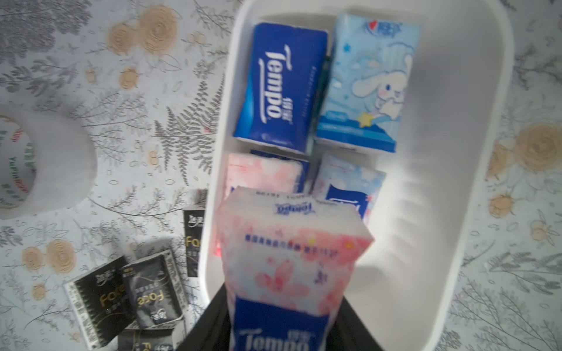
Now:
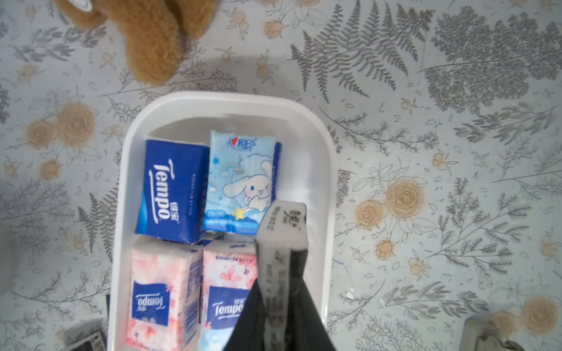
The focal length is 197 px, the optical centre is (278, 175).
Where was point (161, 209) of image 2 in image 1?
[271, 105]
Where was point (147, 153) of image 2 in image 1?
[256, 41]
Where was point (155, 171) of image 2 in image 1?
[268, 59]
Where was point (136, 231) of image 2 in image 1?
[235, 134]
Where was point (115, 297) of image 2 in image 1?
[212, 203]
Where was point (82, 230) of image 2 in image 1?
[158, 145]
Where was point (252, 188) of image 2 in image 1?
[388, 87]
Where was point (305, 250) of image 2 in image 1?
moved
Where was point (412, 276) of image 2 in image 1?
[531, 242]
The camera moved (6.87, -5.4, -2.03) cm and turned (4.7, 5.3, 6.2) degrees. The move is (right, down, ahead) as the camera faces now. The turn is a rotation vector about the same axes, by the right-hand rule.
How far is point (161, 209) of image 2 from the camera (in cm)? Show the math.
Same point in image 1: (271, 105)
Lens distortion: small
Corrected for the turn = (271, 105) rotated by (-4.7, -5.3, -6.2) degrees = (247, 124)
Parallax in x = 247 - 161 = 86 px
Pixels from centre = 247 - 278 = -31 px
Depth = (focal length * move right - pixels from centre * move ahead) / parallax = (197 * 6.87 - (-31) * (-2.03)) / 86 = (1353.39 - 62.93) / 86 = 1290.46 / 86 = 15.0 cm
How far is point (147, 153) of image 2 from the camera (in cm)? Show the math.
Same point in image 1: (256, 41)
Lens distortion: small, but non-square pixels can throw off triangulation
Depth by eye ~ 15.3 cm
